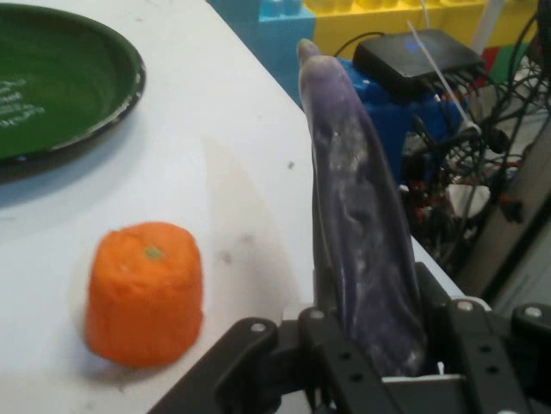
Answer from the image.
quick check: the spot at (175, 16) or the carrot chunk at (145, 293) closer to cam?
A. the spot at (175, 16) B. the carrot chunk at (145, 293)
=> B
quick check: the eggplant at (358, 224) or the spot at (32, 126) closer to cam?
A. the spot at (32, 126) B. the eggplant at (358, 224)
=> B
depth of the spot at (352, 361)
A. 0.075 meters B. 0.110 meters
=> B
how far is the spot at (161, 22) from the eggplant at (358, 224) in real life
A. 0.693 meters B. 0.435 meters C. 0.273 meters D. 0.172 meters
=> B
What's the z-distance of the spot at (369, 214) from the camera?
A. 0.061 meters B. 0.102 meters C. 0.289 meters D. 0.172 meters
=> D
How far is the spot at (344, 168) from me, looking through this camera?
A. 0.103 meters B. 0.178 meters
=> B
